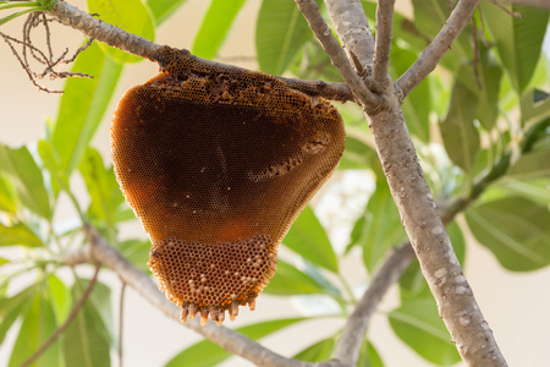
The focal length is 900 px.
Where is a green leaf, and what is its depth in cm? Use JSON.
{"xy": [83, 105], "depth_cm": 80.7}
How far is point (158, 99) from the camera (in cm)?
47.5
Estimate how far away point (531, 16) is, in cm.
73.5
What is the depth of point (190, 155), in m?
0.484
